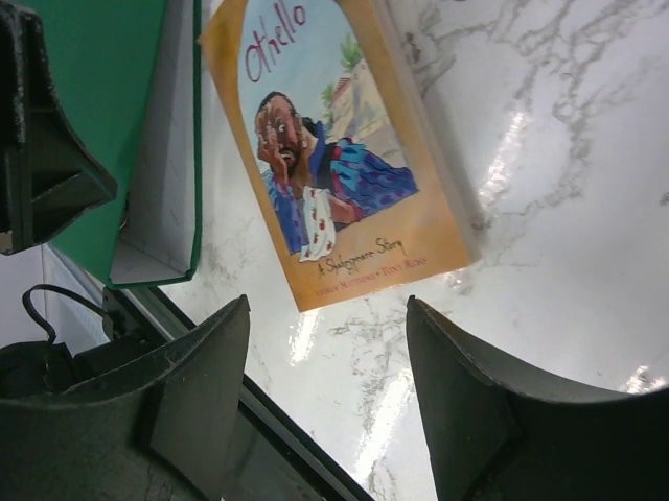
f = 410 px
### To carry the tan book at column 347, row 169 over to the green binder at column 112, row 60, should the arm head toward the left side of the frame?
Yes.

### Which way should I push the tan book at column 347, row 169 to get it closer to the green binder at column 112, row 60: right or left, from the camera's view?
Left.

